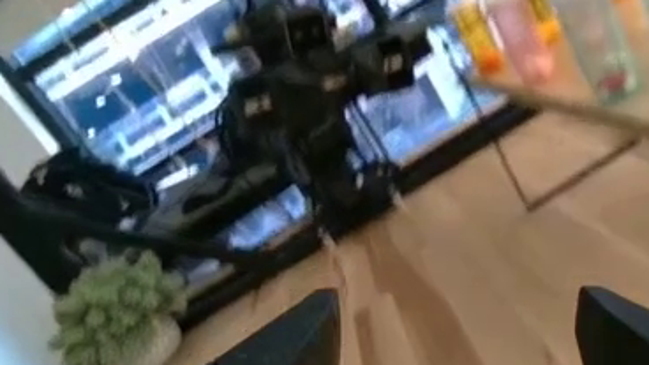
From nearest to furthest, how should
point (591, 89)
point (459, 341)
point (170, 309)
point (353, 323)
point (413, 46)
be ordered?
point (591, 89) < point (459, 341) < point (353, 323) < point (413, 46) < point (170, 309)

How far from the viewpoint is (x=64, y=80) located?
3.76m

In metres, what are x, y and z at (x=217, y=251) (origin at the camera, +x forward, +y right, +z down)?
(0.769, -0.135, 0.091)

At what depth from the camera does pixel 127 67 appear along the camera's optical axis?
3.77 metres

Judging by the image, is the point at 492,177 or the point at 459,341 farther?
the point at 492,177

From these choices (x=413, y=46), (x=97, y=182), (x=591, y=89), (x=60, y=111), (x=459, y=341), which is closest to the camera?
(x=591, y=89)

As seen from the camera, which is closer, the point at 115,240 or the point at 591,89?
the point at 591,89

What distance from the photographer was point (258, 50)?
645mm

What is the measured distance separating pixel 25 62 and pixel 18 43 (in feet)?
0.38

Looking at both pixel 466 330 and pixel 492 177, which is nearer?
pixel 466 330

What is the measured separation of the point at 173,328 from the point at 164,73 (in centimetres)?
327.6

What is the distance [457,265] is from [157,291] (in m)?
0.37

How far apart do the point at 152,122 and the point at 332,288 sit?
341.1 centimetres

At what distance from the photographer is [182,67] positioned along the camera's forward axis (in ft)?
12.41

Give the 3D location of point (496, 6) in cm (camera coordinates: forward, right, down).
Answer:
(34.9, 10.7, -11.0)

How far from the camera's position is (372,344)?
48.5 centimetres

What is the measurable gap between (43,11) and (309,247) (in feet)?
11.52

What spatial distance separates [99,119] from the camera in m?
3.82

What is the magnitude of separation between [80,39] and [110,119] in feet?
1.60

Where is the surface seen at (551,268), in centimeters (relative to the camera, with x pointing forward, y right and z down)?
(42.7, 17.8, 6.8)

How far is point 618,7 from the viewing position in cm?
39.9

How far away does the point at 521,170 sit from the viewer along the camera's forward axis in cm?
62.0

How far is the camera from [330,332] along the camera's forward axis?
0.301 feet
